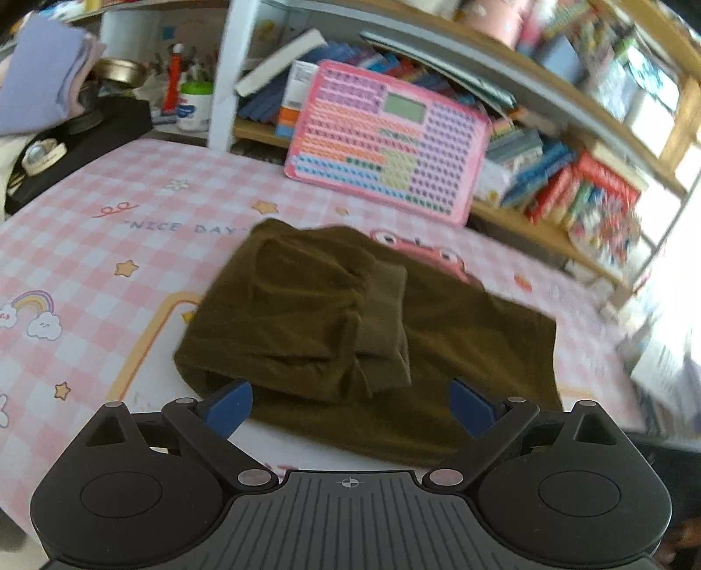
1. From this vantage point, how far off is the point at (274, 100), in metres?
Its depth is about 0.519 metres.
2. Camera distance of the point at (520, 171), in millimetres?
About 549 millimetres from the camera.
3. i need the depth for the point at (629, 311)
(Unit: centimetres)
Depth: 47.5 centimetres.
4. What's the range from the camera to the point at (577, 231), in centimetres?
Somewhere near 58.3 centimetres.
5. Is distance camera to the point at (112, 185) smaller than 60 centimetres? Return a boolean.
True
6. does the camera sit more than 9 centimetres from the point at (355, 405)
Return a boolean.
True
